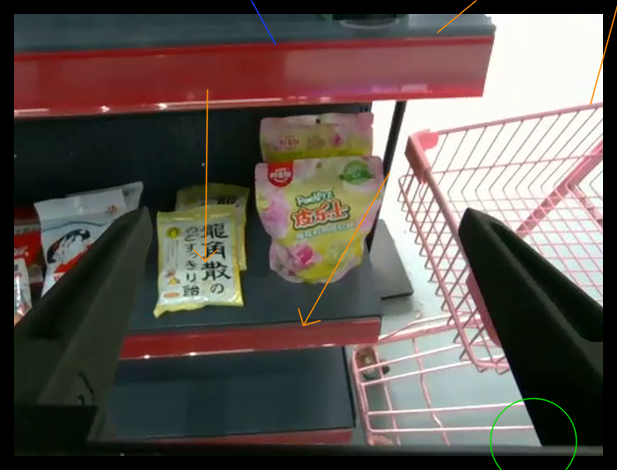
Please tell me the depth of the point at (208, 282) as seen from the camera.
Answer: 608 mm or so.
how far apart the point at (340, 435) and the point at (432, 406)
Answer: Roughly 270 mm.
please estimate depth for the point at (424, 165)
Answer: Somewhere near 532 mm.
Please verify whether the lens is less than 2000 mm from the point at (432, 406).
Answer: Yep.
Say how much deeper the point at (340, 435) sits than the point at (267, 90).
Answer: Approximately 595 mm.
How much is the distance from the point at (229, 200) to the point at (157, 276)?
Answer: Around 178 mm, point to point.
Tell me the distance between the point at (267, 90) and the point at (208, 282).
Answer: Best guess: 367 mm.
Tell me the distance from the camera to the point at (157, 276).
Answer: I'd estimate 614 mm.
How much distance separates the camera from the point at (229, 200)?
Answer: That's 698 mm.
